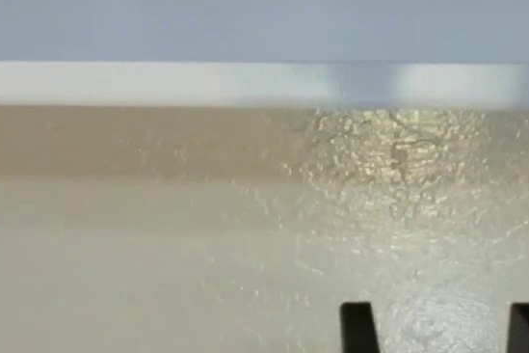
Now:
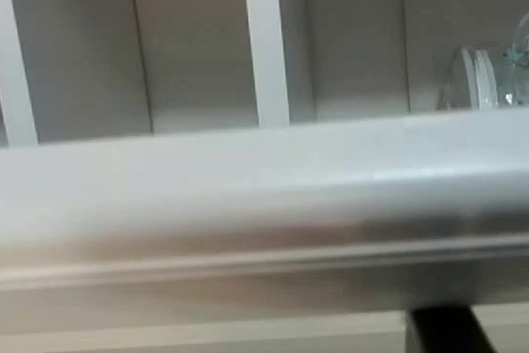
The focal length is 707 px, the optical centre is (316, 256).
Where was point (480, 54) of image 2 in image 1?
out of view
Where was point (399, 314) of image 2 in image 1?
moved
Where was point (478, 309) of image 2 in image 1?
moved
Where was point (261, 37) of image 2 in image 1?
out of view
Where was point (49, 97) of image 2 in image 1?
out of view
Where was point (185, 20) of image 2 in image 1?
out of view
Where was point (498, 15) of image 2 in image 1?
out of view
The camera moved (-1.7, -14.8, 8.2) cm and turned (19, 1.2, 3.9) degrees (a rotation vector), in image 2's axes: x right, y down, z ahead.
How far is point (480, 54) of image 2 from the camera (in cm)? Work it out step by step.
Match in image 1: out of view, so can't triangulate
Depth ≈ 53.8 cm
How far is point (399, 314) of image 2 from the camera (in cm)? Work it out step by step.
Match in image 1: it moved, so can't triangulate
Depth ≈ 17.0 cm
